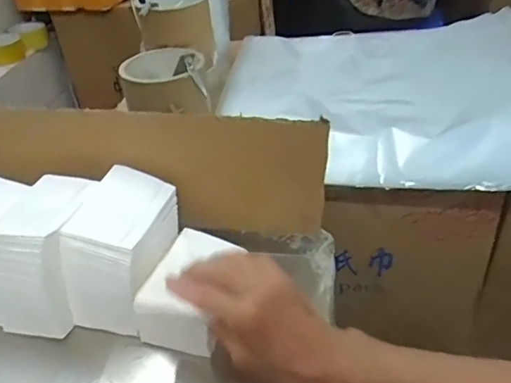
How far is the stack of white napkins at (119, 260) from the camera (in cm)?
46.2
